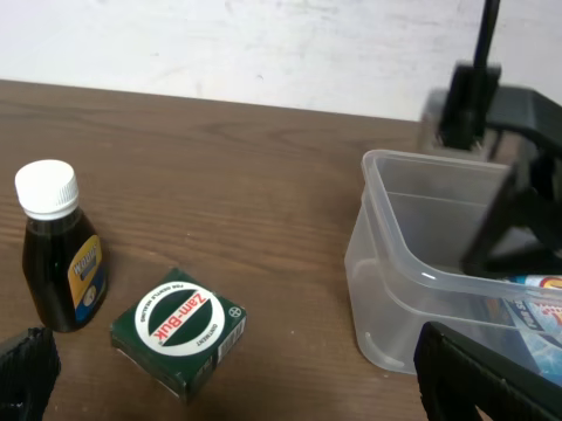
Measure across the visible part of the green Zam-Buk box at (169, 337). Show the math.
Real size ~ 6.4 cm
Edge pixels: (145, 370), (208, 288)
Size in the image = sqrt((208 - 145)**2 + (370 - 288)**2) = 103 px
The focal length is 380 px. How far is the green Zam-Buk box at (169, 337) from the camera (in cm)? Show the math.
Distance = focal length * real size / size in the image = 380 * 6.4 / 103 = 23.6 cm
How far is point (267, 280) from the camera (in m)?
0.306
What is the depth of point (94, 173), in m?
0.403
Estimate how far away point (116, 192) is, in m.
0.382
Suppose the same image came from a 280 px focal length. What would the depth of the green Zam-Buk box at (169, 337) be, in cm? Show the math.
Distance = focal length * real size / size in the image = 280 * 6.4 / 103 = 17.4 cm
